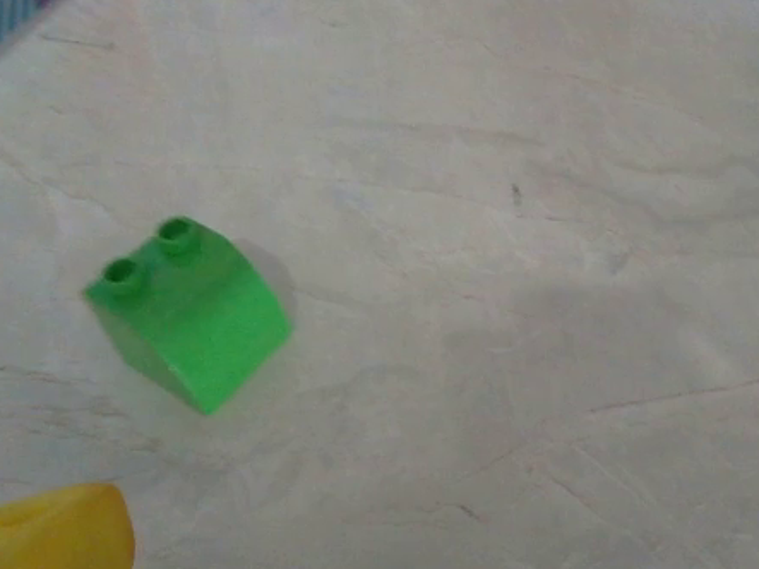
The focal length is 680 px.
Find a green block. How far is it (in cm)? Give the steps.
Position in the image: (185, 307)
Edges: (131, 254), (251, 374)
Apparent size = sqrt((251 - 131)^2 + (374 - 254)^2) = 170 px
Physical size: about 4.1 cm
Depth = focal length * physical size / apparent size = 680 * 4.1 / 170 = 16.4 cm
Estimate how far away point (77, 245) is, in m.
0.209
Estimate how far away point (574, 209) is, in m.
0.219
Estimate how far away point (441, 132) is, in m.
0.250
